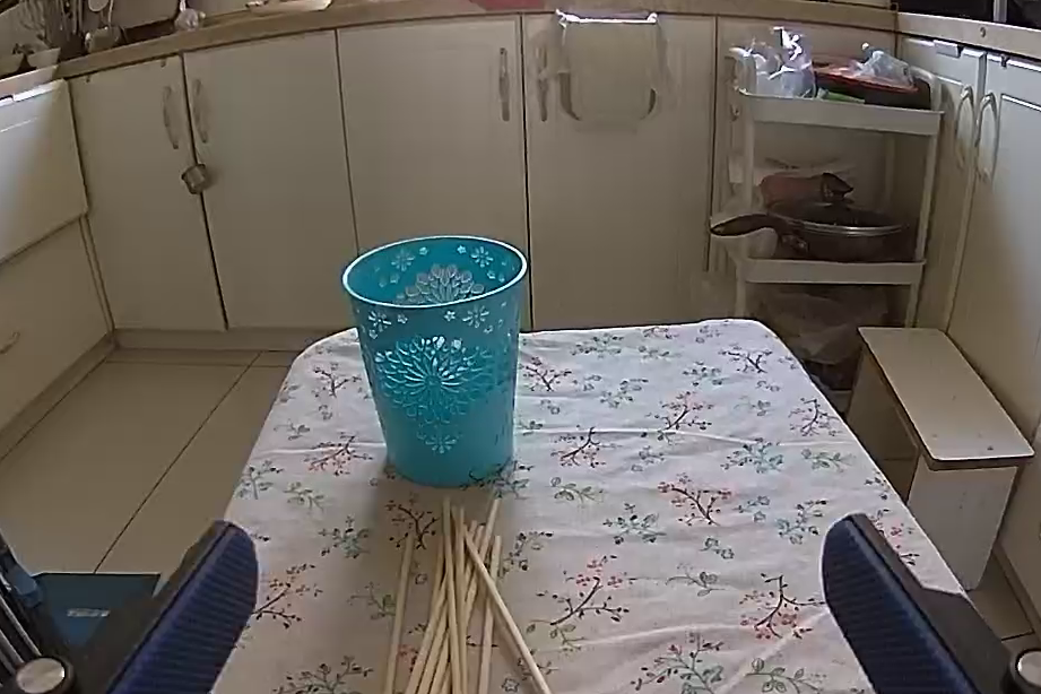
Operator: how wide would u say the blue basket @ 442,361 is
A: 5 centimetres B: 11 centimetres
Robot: B
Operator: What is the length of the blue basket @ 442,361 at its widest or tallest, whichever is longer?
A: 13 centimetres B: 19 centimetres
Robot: B
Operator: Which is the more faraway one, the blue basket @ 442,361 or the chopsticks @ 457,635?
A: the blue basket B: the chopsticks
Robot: A
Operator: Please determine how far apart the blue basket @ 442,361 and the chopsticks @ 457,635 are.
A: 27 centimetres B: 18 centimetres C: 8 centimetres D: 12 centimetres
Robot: B
